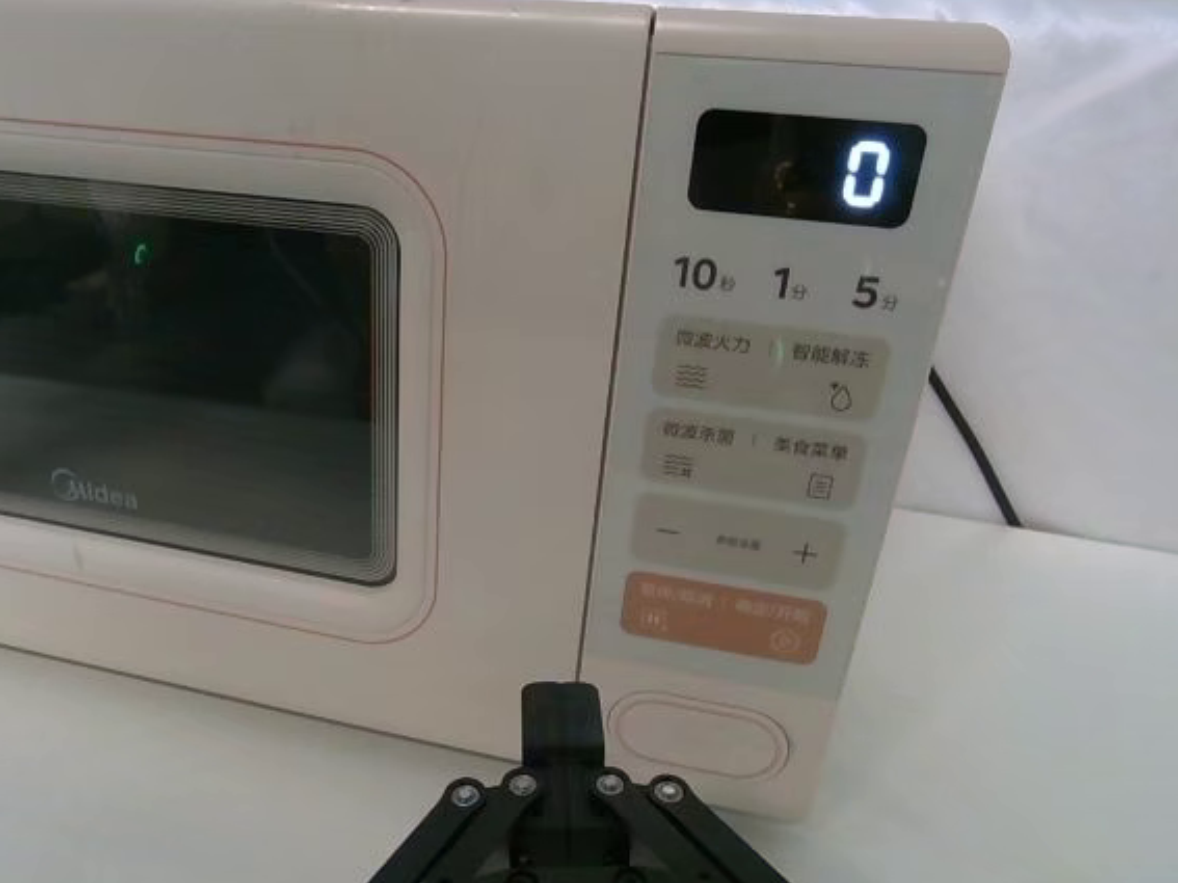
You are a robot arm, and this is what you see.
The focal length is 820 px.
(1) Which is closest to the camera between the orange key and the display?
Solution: display
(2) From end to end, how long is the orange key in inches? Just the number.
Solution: 2.3
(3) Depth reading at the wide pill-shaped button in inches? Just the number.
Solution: 10.4
